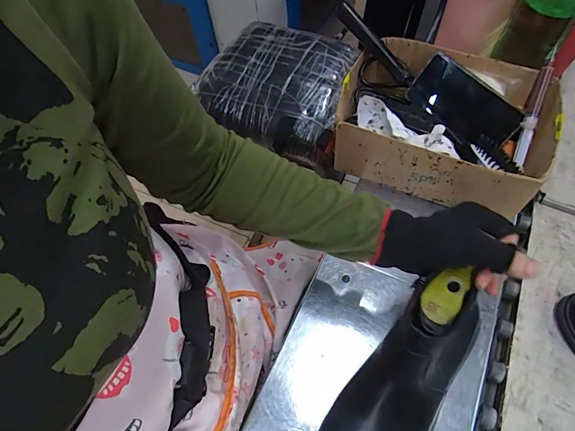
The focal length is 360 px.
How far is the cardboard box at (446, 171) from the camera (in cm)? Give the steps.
Opposite edges: (338, 100), (555, 155)
True size ≈ 32.5 cm
Size in pixels = sqrt((555 - 338)^2 + (155 - 100)^2) = 224 px
Depth = focal length * true size / size in pixels = 360 * 32.5 / 224 = 52.2 cm
